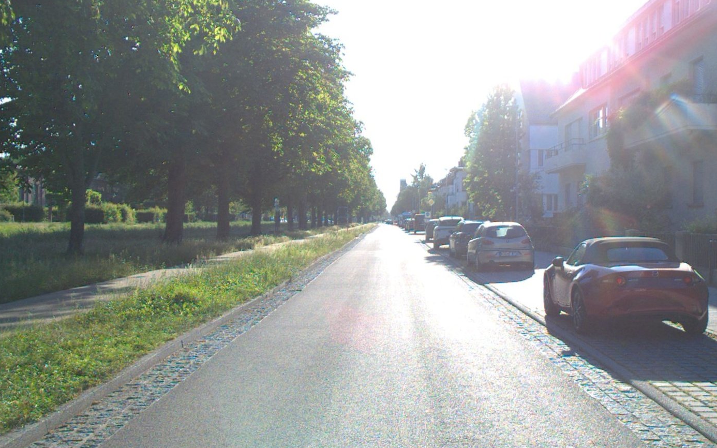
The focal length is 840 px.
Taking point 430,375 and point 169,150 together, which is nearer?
point 430,375

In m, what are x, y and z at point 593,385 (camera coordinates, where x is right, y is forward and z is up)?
(2.20, 7.74, -1.44)

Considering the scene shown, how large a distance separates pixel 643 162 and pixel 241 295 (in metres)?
20.6

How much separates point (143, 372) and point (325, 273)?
1501cm

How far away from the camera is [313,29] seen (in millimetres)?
31770

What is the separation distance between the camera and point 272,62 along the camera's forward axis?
93.6ft

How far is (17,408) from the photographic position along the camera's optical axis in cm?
671

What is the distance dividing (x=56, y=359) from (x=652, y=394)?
18.8 feet

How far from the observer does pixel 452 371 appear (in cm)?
838

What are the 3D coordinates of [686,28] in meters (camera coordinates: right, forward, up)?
(10.35, 25.72, 5.88)

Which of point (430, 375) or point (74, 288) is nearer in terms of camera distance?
point (430, 375)

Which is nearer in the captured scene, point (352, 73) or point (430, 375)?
point (430, 375)

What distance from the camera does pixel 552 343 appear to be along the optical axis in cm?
1035

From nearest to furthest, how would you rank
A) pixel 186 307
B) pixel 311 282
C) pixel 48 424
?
pixel 48 424, pixel 186 307, pixel 311 282

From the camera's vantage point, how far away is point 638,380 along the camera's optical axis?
7935 mm

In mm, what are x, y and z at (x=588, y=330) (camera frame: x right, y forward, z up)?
(3069, 10977, -1360)

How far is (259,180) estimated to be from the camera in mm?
52749

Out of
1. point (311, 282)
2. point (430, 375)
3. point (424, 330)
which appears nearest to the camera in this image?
point (430, 375)

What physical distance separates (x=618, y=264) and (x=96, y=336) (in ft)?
22.0

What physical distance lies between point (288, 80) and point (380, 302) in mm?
15136

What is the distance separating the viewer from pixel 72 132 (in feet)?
75.7

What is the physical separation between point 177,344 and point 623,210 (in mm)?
19455

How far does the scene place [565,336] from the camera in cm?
1099
